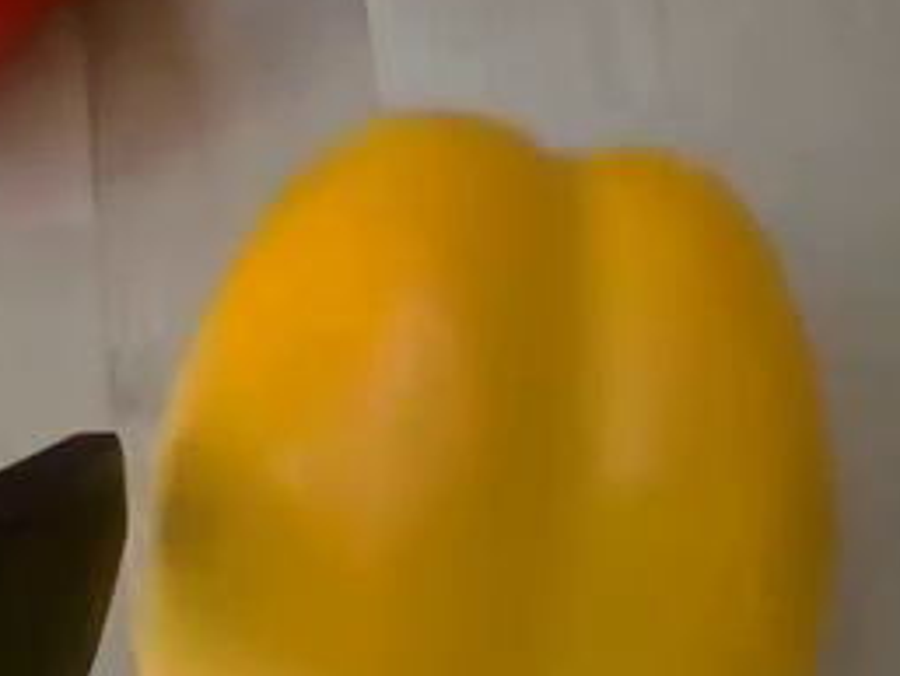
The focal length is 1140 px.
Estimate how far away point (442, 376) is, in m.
0.10
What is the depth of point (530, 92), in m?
0.18
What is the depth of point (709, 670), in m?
0.10
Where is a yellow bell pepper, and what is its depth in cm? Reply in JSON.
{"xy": [488, 586], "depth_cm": 10.2}
